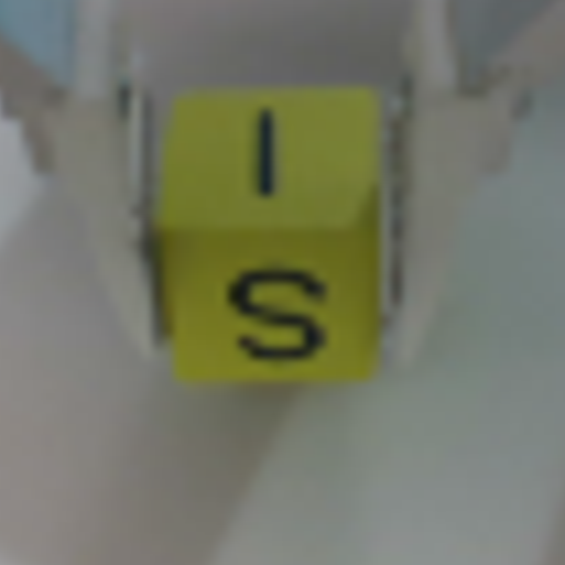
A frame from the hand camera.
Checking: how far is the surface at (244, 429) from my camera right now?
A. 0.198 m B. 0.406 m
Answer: A. 0.198 m
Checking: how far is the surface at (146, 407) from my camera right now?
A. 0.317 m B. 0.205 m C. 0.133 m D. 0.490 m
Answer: B. 0.205 m
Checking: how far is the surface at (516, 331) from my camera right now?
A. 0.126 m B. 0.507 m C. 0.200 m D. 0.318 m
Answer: C. 0.200 m
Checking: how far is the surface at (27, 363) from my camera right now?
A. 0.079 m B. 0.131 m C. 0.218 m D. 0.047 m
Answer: C. 0.218 m
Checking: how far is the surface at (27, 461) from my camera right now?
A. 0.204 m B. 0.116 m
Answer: A. 0.204 m
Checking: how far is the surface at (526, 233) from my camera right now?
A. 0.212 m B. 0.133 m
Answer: A. 0.212 m
